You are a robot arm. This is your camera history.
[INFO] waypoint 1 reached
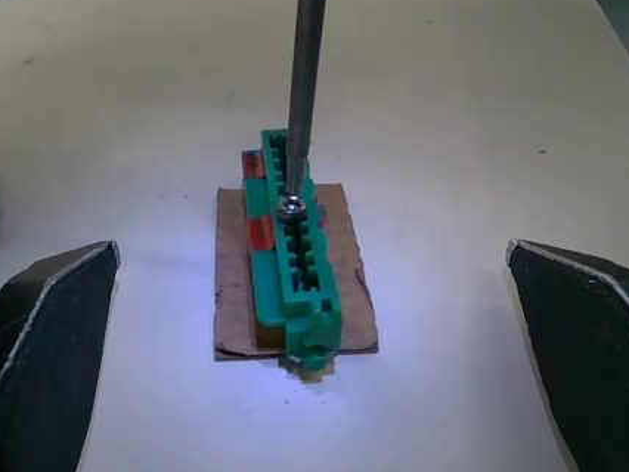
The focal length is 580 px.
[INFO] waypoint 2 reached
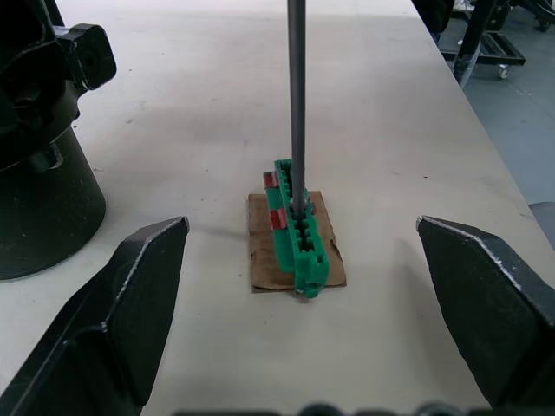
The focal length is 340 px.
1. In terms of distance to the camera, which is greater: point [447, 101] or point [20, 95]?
point [447, 101]
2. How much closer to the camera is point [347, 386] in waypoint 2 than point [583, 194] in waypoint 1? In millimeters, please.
46
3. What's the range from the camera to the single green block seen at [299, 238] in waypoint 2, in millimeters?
95
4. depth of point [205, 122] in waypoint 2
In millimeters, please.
158
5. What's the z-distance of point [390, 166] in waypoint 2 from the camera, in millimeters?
134
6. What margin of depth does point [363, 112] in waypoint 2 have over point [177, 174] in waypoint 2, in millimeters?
33
